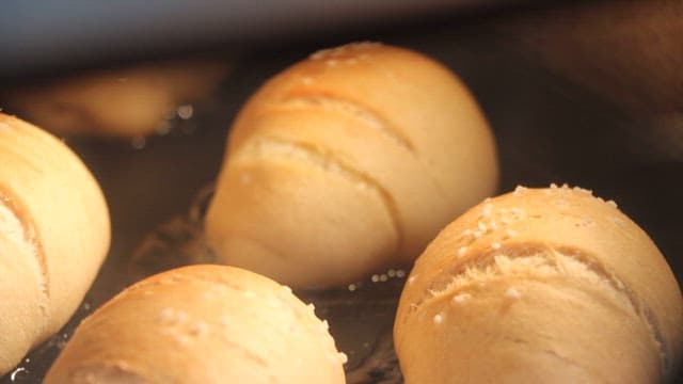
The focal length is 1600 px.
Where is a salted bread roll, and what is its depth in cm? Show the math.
Location: (349, 166)
Edges: (208, 237), (475, 102)
Apparent size = sqrt((475 - 208)^2 + (237 - 102)^2) = 299 px
True size ≈ 8.0 cm
Depth = focal length * true size / apparent size = 1600 * 8.0 / 299 = 42.8 cm
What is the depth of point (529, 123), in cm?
45.3
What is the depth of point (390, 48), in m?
0.45
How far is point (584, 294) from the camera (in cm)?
36.5
